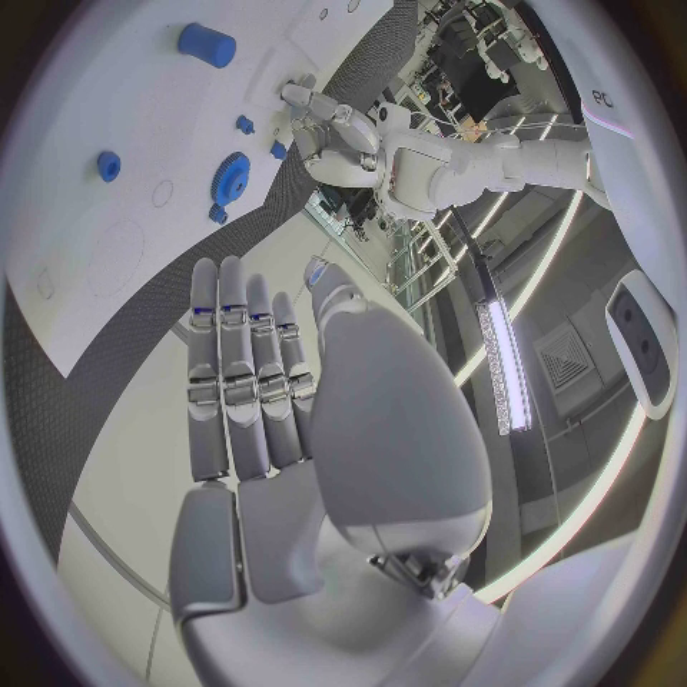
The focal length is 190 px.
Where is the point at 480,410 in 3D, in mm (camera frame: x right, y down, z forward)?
(1876, 702, 2091)

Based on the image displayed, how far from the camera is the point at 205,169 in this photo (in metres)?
0.15

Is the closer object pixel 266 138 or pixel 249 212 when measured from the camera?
pixel 266 138

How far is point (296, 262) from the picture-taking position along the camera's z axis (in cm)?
108.8

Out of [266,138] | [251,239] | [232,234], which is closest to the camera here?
[266,138]

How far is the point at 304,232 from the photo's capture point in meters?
1.15

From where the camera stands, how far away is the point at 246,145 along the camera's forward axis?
18.1 cm

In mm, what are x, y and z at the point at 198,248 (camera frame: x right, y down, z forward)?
(-219, -120, 246)

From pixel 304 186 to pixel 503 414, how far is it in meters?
0.86

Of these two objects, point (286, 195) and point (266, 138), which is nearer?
point (266, 138)

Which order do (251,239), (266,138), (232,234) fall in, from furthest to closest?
(251,239)
(232,234)
(266,138)

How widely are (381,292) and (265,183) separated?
1.08 meters

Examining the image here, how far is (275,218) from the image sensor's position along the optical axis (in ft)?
1.68

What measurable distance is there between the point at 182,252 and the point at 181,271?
44 millimetres

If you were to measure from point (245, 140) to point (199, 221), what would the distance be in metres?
0.10

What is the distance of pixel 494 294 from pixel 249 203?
2.530ft

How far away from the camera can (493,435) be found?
6.008ft

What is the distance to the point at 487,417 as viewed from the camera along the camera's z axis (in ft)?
6.45

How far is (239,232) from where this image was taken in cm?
35.4

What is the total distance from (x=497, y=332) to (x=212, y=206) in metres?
0.80

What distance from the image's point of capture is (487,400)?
2.01 m

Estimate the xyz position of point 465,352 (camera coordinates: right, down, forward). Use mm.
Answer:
(1842, 109, 2429)
